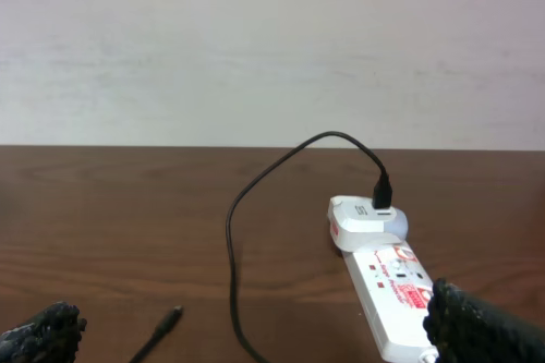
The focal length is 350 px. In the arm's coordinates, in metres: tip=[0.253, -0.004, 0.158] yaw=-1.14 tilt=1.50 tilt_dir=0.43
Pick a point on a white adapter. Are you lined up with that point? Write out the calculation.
White adapter: pixel (391, 281)
Where the gripper would land, going straight down: below the picture
Gap right in the picture ≈ 0.125 m
Gap up in the picture ≈ 0.152 m
Picture right, in the arm's axes = (cos(yaw), sin(yaw)) = (cos(-1.14), sin(-1.14)) = (0.418, -0.909)
Picture up, in the arm's axes = (-sin(yaw), cos(yaw)) = (0.909, 0.418)
Move = gap right × picture right + gap up × picture up = 0.125 × (0.418, -0.909) + 0.152 × (0.909, 0.418) = (0.190, -0.050) m
Target = tip + move = (0.253, -0.004) + (0.190, -0.050) = (0.443, -0.054) m
Distance to move = √(0.190² + (-0.050)²) = 0.196 m
Lined up (within 0.02 m)? 0.196 ≥ 0.02, so no
